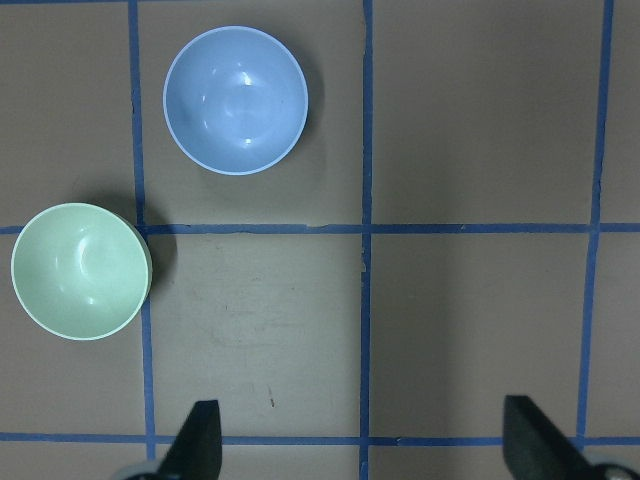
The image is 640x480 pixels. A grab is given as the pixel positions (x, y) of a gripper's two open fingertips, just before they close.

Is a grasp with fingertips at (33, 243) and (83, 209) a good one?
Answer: No

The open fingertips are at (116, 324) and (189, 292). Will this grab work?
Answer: No

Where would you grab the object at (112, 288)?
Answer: [[68, 195], [92, 260]]

